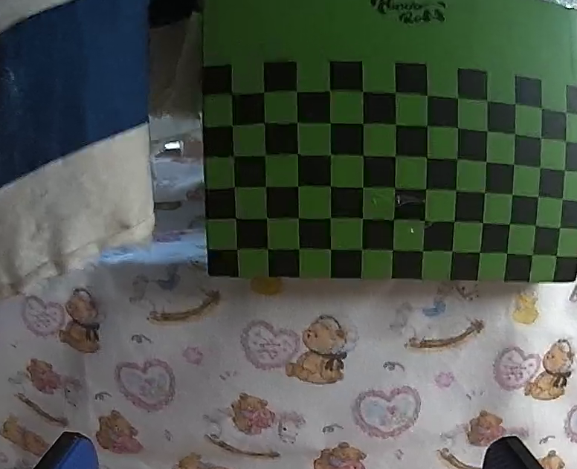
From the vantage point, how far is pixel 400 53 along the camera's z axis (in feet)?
0.570

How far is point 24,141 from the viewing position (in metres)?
0.163

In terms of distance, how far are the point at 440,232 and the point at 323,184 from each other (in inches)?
2.10

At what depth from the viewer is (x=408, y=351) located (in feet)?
0.719

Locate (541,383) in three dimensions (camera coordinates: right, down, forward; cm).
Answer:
(14.2, 7.8, 21.6)

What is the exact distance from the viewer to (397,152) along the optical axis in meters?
0.182

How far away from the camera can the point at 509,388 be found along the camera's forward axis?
21.7cm

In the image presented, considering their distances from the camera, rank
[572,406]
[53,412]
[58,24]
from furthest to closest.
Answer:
[53,412], [572,406], [58,24]

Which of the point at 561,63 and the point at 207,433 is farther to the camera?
the point at 207,433

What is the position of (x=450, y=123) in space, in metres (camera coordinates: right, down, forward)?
(0.066, -0.048, 0.178)

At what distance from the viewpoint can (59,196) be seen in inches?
6.75

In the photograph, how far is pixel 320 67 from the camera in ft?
0.581

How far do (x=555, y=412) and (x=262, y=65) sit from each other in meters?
0.240

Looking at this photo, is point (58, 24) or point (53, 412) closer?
point (58, 24)

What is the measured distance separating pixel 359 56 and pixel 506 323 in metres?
0.147

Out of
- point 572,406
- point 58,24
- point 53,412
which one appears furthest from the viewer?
point 53,412

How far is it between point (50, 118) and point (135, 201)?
0.052m

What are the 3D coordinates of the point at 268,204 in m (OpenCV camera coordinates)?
(-0.008, -0.013, 0.190)

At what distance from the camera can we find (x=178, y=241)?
0.877 ft

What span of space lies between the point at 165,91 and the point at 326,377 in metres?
0.178

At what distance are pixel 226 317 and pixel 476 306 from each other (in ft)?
0.411

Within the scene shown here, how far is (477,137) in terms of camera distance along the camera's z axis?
0.584 ft

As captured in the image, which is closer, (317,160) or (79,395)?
(317,160)
